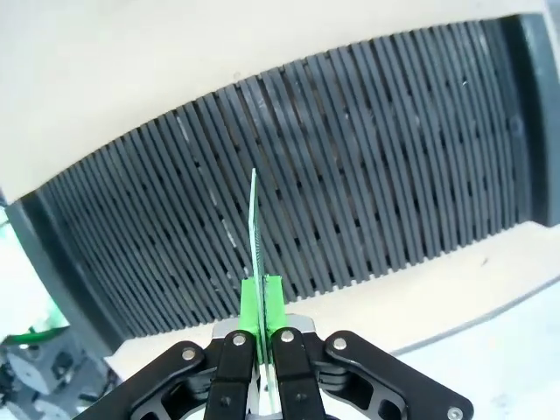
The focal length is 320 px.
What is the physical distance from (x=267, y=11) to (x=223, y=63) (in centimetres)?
5.1

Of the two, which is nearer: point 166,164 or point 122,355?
point 166,164

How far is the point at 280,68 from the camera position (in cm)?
20.1

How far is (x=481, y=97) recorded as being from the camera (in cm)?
19.4

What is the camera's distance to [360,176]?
0.224m

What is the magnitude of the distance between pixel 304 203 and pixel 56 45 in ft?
0.866

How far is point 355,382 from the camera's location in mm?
94

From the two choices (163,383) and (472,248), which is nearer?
(163,383)

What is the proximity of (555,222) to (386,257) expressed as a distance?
16.1 centimetres

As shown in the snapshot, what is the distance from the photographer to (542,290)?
0.284 m

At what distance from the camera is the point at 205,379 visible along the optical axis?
0.094 m

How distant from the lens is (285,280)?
25.6 centimetres

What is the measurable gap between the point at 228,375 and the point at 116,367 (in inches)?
13.59

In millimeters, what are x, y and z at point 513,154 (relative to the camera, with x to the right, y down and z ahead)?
(189, -52, 207)

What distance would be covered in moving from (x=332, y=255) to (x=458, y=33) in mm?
199

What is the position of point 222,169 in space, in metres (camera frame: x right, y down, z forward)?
(-0.043, -0.035, 0.227)

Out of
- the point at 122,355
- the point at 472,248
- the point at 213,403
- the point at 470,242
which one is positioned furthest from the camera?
the point at 122,355

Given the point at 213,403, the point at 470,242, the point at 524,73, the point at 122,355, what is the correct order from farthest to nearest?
1. the point at 122,355
2. the point at 470,242
3. the point at 524,73
4. the point at 213,403

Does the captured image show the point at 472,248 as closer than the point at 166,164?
No

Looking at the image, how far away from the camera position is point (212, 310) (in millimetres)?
270

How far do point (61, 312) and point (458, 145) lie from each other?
385 millimetres

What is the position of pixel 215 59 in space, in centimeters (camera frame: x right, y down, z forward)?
(-4.9, -11.7, 21.2)

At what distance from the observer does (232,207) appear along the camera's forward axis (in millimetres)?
236
